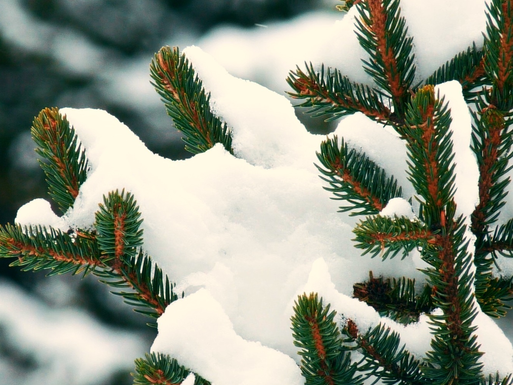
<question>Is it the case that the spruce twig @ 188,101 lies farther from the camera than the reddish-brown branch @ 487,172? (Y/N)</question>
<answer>Y.</answer>
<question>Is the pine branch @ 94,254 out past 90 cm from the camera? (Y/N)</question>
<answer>N.</answer>
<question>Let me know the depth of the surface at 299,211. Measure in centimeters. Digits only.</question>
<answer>37.6</answer>
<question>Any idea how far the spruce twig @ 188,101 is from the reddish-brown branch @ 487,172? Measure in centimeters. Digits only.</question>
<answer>16.7</answer>
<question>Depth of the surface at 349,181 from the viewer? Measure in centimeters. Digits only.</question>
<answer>34.9</answer>
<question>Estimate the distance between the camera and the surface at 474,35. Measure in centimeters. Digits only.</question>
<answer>34.8</answer>
